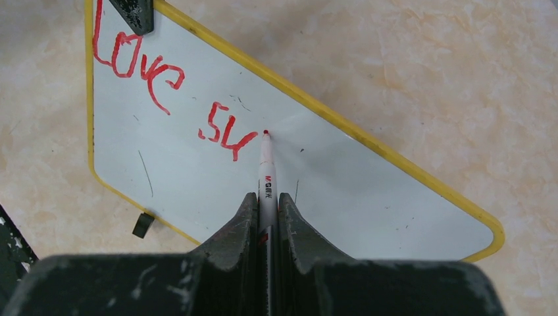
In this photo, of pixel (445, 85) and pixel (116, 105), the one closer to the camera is pixel (116, 105).
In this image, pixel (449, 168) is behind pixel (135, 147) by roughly 0.103 metres.
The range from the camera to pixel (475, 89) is 0.361 metres.
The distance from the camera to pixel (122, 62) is 0.195 metres.
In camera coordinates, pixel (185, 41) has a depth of 0.168 metres.
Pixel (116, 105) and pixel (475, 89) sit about 0.408 metres from each other.
